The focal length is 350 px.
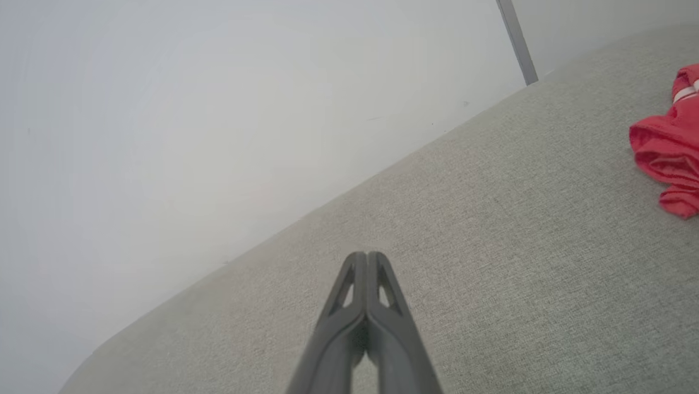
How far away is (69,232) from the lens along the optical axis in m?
0.594

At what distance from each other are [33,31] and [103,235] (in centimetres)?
32.5

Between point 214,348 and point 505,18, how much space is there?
0.611 meters

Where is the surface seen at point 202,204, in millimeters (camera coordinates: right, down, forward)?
(-257, 15, 619)

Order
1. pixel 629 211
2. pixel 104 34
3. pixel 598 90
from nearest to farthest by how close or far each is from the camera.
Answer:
1. pixel 629 211
2. pixel 598 90
3. pixel 104 34

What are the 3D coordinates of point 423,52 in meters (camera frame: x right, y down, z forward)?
(0.120, -0.230, 0.552)

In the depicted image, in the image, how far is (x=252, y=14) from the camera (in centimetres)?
51.4

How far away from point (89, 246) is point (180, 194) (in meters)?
0.185

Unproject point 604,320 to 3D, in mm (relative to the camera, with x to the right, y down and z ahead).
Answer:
(132, 64, 170)

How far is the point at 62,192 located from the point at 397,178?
555 mm

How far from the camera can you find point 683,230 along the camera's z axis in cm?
17.7

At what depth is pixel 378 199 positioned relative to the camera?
0.392 meters

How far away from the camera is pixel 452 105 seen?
1.936 feet

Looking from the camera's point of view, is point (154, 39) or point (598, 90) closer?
point (598, 90)

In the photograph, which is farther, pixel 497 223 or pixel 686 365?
pixel 497 223

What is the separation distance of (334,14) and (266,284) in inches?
15.75

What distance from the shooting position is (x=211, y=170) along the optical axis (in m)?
0.597

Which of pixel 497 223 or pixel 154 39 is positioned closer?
pixel 497 223

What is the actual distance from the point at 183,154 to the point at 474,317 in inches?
20.84

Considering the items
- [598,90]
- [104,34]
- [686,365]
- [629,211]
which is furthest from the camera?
[104,34]

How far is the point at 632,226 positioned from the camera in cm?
19.5

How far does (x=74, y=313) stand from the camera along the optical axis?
646 millimetres

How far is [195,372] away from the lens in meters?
0.342
